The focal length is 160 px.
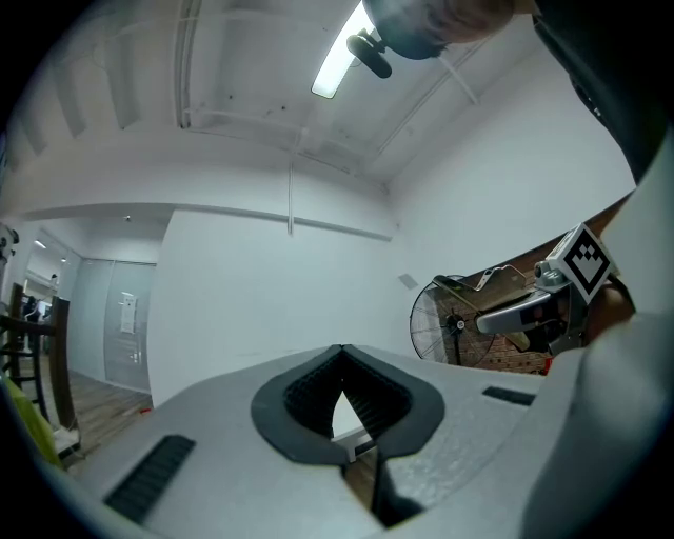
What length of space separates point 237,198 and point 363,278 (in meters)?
1.385

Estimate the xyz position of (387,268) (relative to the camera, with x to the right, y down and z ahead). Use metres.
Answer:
(0.556, 0.012, 1.778)

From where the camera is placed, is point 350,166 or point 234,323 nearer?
point 234,323

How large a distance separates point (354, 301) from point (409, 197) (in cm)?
160.1

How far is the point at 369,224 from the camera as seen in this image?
1.816m

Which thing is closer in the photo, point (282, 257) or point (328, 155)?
point (282, 257)

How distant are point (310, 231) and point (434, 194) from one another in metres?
1.528

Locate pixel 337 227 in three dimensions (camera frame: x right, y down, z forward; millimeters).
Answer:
(-10, -415, 1611)

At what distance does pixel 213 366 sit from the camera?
757mm

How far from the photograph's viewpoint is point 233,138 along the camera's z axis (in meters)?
1.352

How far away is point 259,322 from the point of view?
100.5cm

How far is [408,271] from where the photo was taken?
1817 mm

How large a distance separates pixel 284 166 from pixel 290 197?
18.92 inches

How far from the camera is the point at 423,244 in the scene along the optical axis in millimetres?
1725

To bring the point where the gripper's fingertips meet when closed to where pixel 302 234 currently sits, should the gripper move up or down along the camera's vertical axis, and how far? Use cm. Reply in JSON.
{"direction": "up", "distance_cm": 36.4}

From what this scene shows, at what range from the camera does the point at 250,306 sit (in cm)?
101.0

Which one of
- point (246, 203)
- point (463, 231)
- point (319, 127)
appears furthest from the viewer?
point (319, 127)

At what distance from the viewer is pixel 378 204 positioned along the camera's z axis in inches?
81.67

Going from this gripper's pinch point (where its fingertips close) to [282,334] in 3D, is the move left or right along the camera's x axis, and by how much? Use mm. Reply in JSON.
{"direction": "left", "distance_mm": 404}

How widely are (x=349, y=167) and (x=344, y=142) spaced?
1.193ft

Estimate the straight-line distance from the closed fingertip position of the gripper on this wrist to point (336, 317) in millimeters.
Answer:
1227

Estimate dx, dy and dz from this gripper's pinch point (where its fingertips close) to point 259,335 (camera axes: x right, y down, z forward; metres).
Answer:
(-0.547, 0.408, 0.864)

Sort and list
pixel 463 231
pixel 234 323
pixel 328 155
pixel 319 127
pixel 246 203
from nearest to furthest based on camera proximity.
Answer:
pixel 234 323, pixel 246 203, pixel 463 231, pixel 319 127, pixel 328 155

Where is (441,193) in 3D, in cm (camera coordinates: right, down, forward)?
(120.0, -87.2, 156.0)

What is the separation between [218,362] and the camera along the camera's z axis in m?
0.783

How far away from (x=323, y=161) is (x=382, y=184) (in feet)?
3.301

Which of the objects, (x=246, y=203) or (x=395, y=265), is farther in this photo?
(x=395, y=265)
